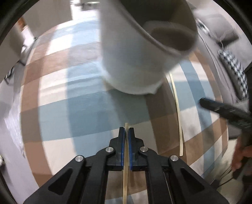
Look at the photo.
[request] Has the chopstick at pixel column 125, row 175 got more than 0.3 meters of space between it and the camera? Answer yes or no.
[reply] no
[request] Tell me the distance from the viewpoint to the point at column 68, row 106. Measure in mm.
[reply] 143 millimeters
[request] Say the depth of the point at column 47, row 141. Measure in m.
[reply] 0.122 meters
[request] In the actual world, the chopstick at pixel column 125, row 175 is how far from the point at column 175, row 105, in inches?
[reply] 6.4 inches
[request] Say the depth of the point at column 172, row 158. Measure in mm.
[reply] 62 millimeters
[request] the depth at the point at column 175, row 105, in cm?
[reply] 18.0 centimeters
